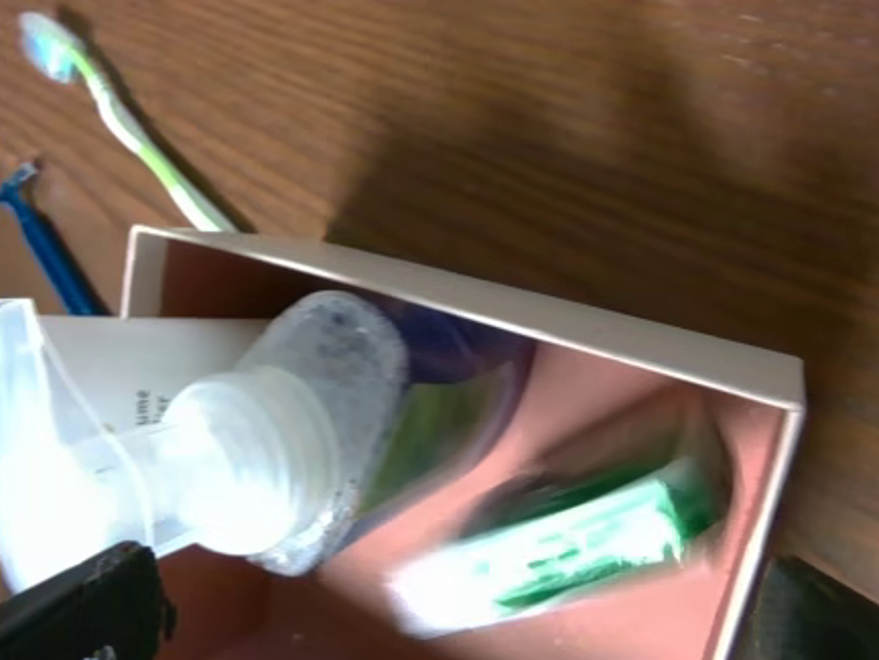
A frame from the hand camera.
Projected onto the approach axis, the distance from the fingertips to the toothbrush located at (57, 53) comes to 29.1 cm.
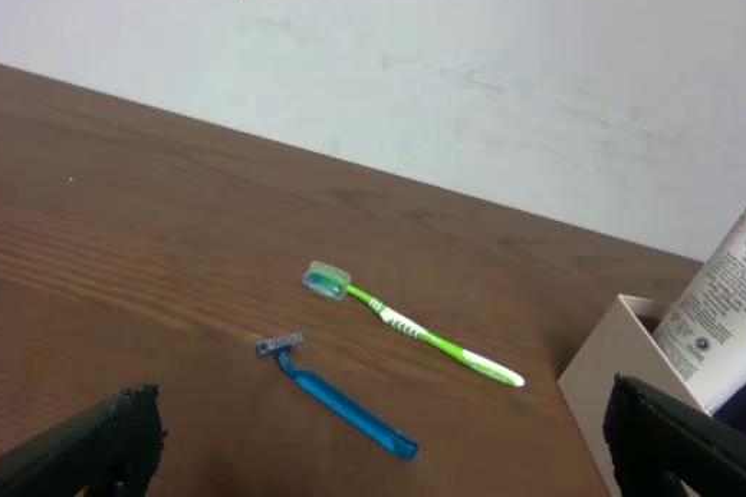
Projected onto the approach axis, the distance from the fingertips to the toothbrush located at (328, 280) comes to 25.2 cm.
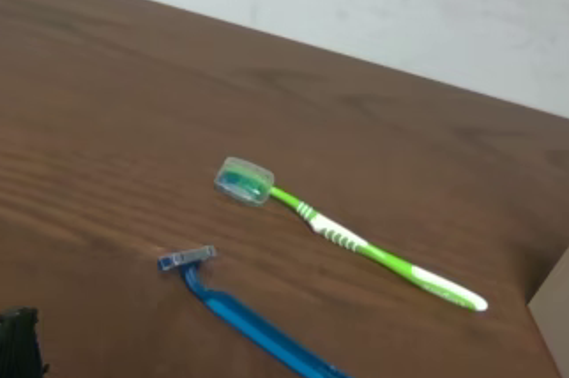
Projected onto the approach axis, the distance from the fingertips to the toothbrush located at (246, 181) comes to 25.2 cm.
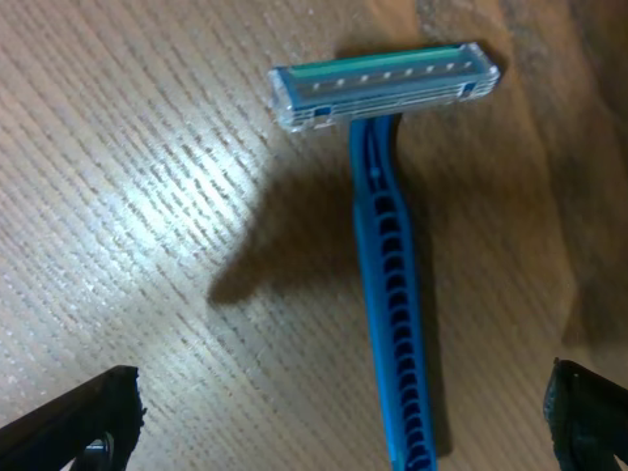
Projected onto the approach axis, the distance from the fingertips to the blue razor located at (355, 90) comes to 0.8 cm.
